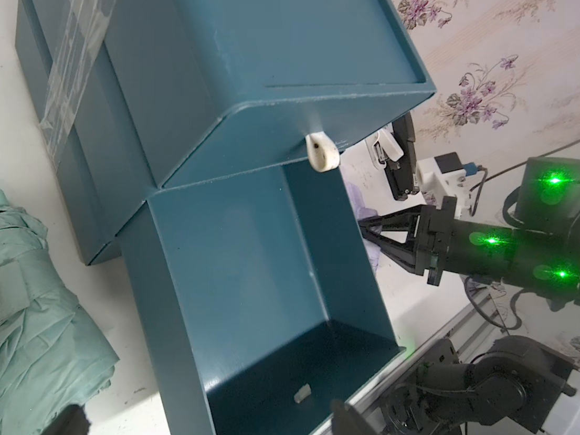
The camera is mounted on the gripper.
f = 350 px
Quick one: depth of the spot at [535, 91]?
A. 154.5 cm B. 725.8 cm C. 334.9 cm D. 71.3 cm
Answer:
D. 71.3 cm
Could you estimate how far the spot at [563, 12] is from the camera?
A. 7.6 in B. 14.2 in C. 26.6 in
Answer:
C. 26.6 in
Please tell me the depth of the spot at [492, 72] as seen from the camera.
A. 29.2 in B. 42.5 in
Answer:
A. 29.2 in
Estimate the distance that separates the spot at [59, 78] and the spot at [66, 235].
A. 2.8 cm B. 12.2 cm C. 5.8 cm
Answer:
B. 12.2 cm
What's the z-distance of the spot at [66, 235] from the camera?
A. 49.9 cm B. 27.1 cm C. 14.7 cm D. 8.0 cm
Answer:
B. 27.1 cm
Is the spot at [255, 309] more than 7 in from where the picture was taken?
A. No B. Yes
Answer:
B. Yes
